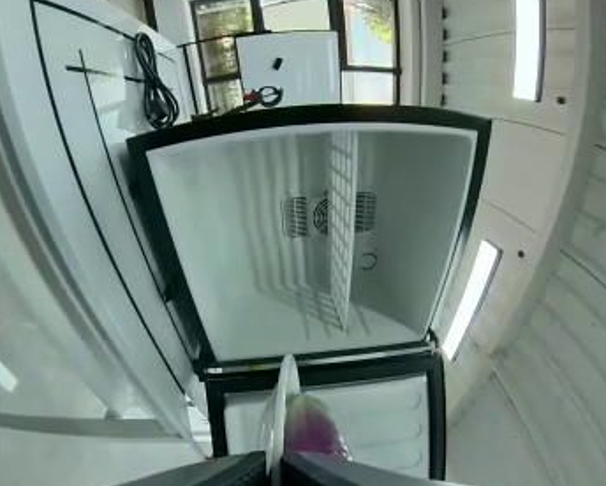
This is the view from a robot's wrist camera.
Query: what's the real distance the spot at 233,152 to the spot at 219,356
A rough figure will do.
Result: 388 millimetres or so.
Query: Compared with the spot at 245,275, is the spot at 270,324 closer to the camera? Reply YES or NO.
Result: YES.
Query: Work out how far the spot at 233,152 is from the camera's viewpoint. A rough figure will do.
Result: Its depth is about 502 millimetres.
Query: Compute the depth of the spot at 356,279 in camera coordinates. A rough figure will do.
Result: It's roughly 653 millimetres from the lens.
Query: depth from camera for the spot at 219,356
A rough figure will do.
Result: Its depth is about 446 millimetres.
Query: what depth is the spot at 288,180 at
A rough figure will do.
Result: 545 millimetres, roughly.
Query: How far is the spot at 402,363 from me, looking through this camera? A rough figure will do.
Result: 442 millimetres or so.
